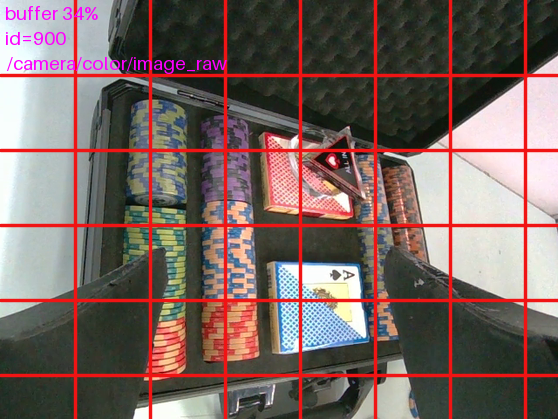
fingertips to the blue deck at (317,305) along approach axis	5 cm
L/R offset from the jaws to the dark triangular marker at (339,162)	right 6 cm
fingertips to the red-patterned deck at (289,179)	17 cm
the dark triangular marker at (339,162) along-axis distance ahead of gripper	16 cm
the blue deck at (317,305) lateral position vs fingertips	right 3 cm
